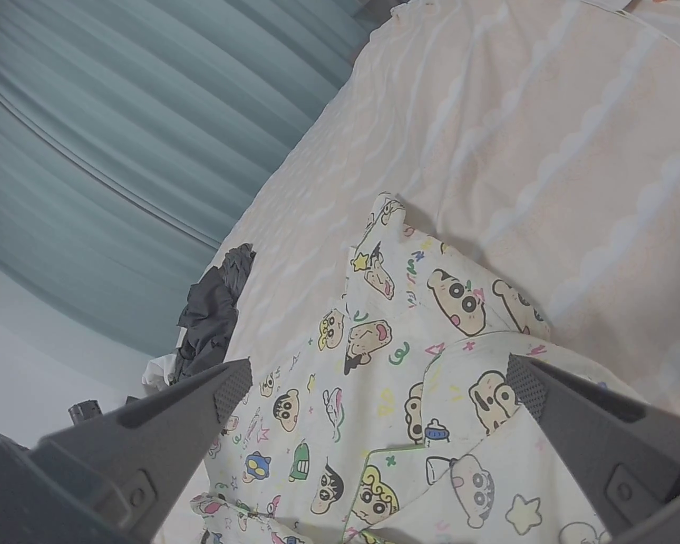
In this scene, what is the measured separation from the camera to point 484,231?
201 millimetres

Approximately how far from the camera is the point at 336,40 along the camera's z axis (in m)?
1.094

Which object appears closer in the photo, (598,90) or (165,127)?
(598,90)

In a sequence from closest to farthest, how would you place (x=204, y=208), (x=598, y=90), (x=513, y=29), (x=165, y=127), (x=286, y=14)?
(x=598, y=90), (x=513, y=29), (x=286, y=14), (x=165, y=127), (x=204, y=208)

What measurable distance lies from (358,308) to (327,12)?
4.937 feet

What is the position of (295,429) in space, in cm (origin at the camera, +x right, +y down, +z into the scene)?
(-5.3, 18.0, 29.7)

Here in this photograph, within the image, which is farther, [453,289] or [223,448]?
[223,448]

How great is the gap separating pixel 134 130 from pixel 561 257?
1821 mm

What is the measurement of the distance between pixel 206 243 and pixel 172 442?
186.8cm

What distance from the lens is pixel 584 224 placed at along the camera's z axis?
0.138 m

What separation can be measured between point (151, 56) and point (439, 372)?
1.716 m

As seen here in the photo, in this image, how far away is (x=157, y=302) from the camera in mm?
1949

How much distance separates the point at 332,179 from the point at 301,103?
3.445 ft

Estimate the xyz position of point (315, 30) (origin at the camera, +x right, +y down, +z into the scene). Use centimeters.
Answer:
(-15.9, -118.9, 104.6)

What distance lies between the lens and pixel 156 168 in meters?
1.359

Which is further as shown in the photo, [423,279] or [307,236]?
[307,236]

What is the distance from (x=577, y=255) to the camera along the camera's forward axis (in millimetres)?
139

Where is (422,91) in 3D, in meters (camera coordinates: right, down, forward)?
(0.097, -0.216, 0.274)

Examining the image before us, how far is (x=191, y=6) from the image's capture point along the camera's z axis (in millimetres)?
846

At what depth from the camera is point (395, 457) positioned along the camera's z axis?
185mm

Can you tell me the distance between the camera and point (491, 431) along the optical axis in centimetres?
14.1

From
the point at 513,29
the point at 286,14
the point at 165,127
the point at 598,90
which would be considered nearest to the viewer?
the point at 598,90

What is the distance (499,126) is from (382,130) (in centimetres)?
26.3
